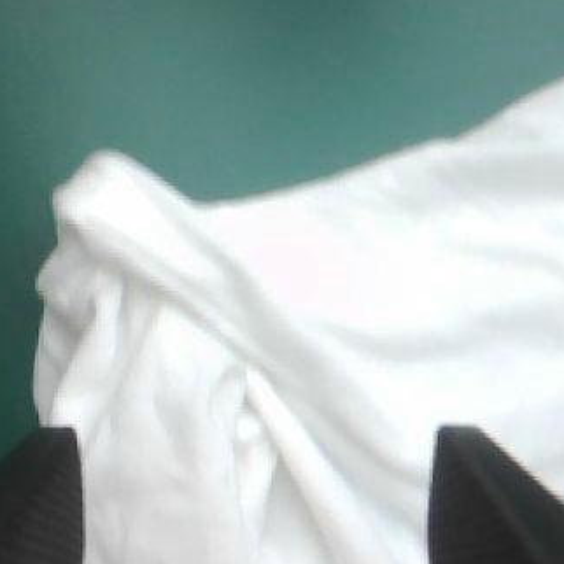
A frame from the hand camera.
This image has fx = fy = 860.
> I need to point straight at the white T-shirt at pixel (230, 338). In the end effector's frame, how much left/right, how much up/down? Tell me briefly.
Go 0.8 cm to the left and 4.8 cm down.
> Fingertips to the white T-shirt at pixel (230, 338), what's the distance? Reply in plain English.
Straight-line range from the fingertips to the white T-shirt at pixel (230, 338): 15.2 cm.
